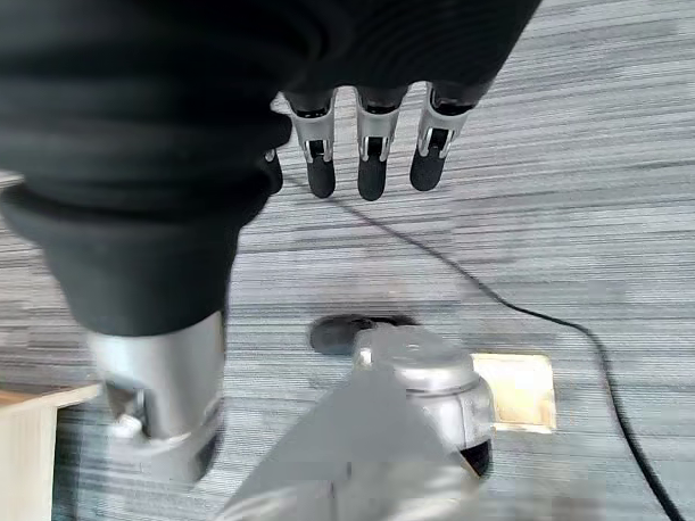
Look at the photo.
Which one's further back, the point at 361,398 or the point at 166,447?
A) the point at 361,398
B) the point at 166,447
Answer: A)
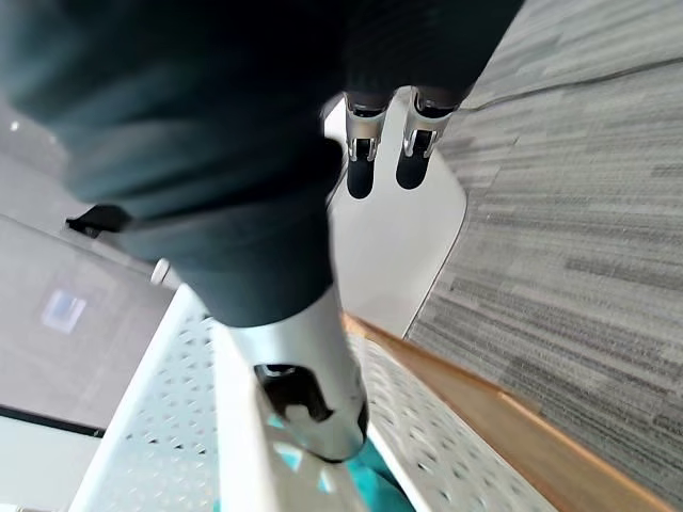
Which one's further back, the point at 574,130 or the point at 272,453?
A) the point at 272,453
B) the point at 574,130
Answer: B)
